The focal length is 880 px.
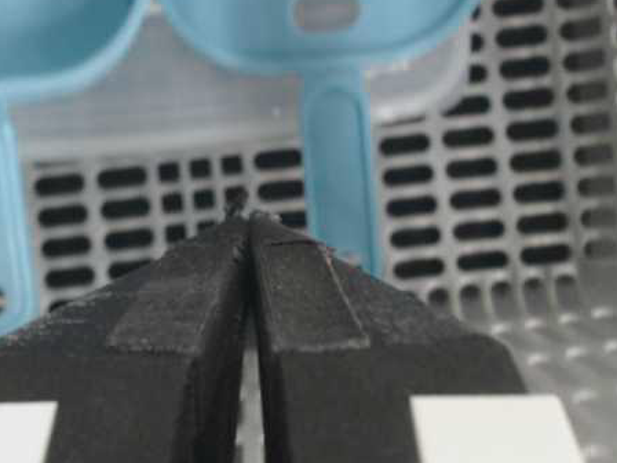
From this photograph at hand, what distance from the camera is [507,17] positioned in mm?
383

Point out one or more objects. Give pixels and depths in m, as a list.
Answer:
- brush [324,10]: 0.314 m

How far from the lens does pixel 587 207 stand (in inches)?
15.33

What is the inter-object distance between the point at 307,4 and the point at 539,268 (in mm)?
165

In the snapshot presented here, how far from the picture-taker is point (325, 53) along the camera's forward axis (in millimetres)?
313

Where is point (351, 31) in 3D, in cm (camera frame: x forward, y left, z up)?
(31.3, -1.6, 7.2)

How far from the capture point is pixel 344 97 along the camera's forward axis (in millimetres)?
313

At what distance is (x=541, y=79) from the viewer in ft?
1.27

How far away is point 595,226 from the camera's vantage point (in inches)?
15.38

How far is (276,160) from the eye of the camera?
37.1 centimetres

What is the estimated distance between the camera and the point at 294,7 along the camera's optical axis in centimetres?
31.3

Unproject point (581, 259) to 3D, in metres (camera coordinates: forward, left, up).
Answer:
(0.395, -0.121, -0.012)
